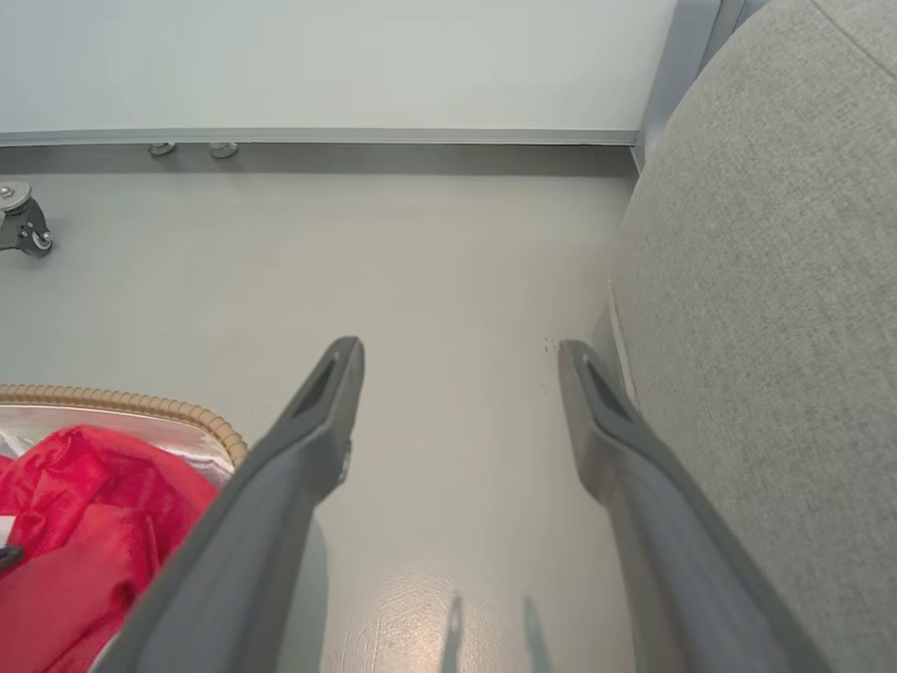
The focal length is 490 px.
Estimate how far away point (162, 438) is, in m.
0.303
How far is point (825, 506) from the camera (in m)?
0.149
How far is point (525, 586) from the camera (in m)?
0.357
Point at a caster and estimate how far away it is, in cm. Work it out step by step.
Pixel: (24, 235)
Edges: (22, 251), (30, 198)
Apparent size = √((30 - 22)² + (251 - 198)²) = 54 px
True size ≈ 6.3 cm
Distance from the camera = focal length × true size / apparent size = 490 × 6.3 / 54 = 57.2 cm
